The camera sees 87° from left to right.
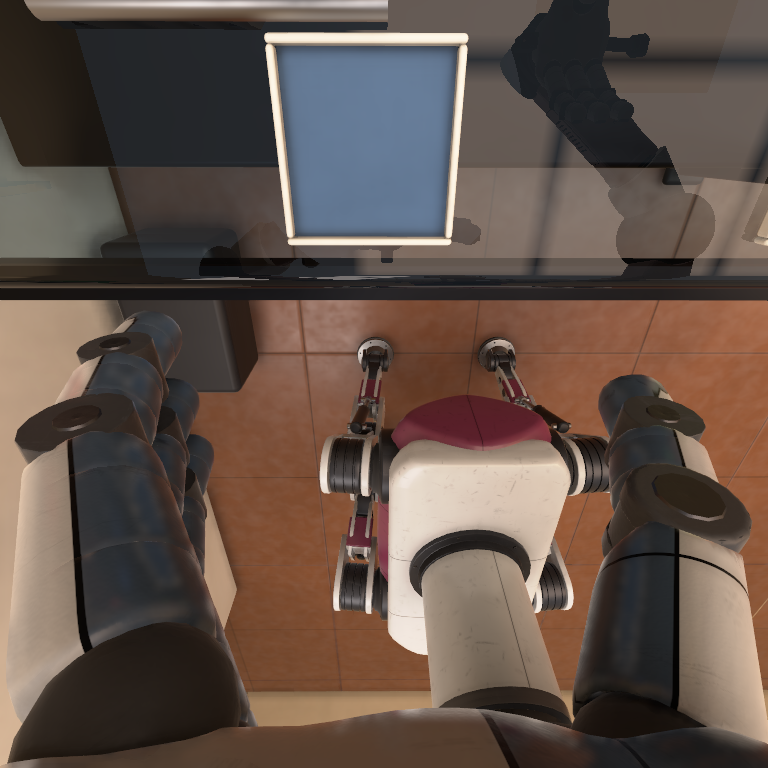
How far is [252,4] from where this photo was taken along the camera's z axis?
0.179 metres

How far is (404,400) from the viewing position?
1.162m

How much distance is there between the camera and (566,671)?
1.969 metres

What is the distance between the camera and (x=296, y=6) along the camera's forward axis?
0.180 m

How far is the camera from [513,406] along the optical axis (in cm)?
65.1

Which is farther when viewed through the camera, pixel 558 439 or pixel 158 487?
pixel 558 439

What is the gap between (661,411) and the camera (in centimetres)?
11.1

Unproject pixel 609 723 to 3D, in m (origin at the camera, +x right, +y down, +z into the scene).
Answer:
(0.029, 0.044, 0.053)

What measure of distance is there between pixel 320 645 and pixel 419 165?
210.3 centimetres

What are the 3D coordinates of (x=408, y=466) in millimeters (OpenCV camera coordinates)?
(34, 114, 561)

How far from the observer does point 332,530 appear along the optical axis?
1.443 m

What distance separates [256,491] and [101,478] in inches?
54.57

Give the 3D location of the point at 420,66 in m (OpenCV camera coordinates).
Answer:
(0.018, -0.156, 0.199)

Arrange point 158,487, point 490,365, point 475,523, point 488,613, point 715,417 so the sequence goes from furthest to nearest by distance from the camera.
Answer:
point 715,417, point 490,365, point 475,523, point 488,613, point 158,487

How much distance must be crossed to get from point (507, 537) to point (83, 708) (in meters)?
0.657

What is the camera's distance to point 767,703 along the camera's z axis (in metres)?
2.023

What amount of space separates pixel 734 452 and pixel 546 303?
0.844m

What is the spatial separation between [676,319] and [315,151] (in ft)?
3.738

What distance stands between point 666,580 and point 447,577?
1.894 ft

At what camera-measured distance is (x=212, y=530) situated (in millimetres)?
1375

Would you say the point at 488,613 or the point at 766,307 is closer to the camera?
the point at 488,613

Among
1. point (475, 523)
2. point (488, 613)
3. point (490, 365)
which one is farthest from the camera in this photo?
point (490, 365)

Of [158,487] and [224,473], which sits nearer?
[158,487]
